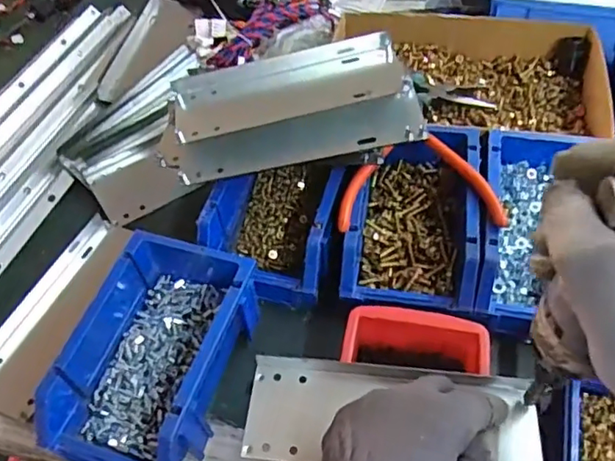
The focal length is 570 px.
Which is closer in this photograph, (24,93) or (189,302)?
(189,302)

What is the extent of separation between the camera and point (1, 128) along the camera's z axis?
22.60 inches

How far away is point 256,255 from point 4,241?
227 mm

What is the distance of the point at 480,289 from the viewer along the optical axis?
0.42 metres

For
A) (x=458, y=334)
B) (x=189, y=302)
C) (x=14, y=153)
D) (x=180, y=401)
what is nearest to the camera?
(x=180, y=401)

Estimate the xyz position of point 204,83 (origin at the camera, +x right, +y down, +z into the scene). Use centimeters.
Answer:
(-8.4, -12.0, 46.7)

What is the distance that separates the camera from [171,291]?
1.511ft

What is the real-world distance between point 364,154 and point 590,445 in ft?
0.84

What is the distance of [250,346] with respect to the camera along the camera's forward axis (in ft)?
1.48

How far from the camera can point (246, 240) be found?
19.91 inches

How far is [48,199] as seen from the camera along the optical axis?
543mm

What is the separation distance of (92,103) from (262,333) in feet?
1.07

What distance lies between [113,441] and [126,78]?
410 mm

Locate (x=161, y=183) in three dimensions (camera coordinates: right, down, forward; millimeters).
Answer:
(-144, -47, 564)

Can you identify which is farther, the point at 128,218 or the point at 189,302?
the point at 128,218

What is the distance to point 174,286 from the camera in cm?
46.4

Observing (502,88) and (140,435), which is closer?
(140,435)

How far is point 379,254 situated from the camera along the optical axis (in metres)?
0.47

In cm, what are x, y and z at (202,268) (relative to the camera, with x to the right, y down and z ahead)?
(-8.6, 3.1, 46.7)

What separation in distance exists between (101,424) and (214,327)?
11.0 centimetres

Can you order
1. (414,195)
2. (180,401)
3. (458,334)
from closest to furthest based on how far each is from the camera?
(180,401)
(458,334)
(414,195)

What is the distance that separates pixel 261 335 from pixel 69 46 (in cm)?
42.8

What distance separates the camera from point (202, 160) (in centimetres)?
43.6
